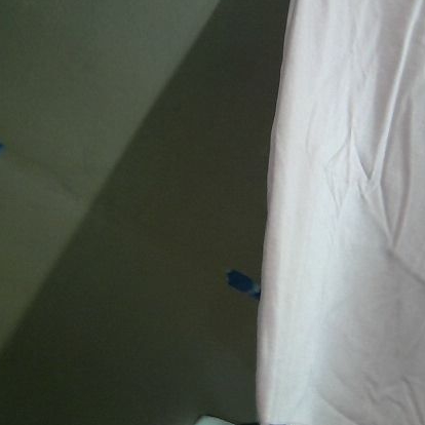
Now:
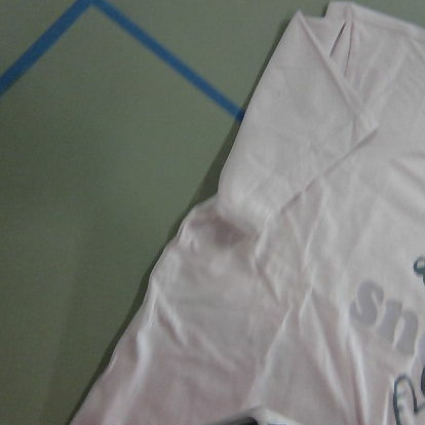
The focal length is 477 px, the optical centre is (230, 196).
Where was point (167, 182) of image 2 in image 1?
out of view
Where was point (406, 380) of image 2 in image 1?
out of view
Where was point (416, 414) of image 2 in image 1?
out of view
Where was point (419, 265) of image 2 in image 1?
out of view
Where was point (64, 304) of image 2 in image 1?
out of view
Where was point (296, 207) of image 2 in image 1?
out of view
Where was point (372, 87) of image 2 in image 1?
out of view
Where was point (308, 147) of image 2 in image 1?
out of view
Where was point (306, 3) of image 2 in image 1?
out of view
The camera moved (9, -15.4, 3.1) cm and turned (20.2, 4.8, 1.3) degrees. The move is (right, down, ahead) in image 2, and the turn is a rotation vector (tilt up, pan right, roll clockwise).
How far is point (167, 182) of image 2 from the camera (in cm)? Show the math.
Match in image 1: out of view, so can't triangulate
Depth by eye ≈ 35.1 cm
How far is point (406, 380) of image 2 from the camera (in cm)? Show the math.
Match in image 1: out of view, so can't triangulate
Depth by eye ≈ 37.5 cm
